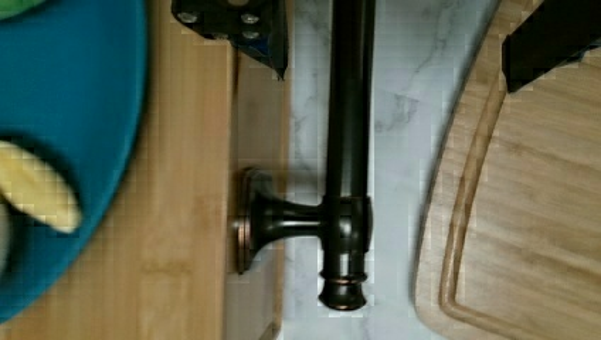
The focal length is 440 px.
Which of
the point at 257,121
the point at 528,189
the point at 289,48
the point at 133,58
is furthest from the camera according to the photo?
the point at 289,48

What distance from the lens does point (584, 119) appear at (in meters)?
0.266

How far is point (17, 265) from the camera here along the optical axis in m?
0.182

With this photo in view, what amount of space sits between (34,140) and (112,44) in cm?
5.8

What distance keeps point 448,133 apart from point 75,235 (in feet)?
0.707

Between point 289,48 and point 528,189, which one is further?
point 289,48

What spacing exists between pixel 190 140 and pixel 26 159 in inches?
2.52

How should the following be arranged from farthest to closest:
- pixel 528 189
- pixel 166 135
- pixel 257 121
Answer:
pixel 528 189 → pixel 257 121 → pixel 166 135

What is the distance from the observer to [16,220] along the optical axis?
187mm

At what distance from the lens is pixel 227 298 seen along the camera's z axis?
0.192 metres

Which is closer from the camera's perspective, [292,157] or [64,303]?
[64,303]

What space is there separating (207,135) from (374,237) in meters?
0.163

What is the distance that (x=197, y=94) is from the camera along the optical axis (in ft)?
0.599

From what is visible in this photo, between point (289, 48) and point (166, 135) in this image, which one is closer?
point (166, 135)

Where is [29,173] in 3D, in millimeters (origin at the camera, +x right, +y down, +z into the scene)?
(-109, 3, 172)

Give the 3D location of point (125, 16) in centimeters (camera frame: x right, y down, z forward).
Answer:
(-6.9, -5.7, 16.8)

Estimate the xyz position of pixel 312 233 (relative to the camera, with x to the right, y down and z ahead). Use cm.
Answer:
(0.3, 3.5, 22.3)

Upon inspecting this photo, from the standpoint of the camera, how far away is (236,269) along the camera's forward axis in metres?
0.202

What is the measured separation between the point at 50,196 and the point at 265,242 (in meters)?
0.096

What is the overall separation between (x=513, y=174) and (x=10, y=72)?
27.6cm

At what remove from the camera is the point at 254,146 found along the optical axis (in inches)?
8.74

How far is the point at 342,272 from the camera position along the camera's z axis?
0.707 feet

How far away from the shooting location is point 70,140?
186 millimetres
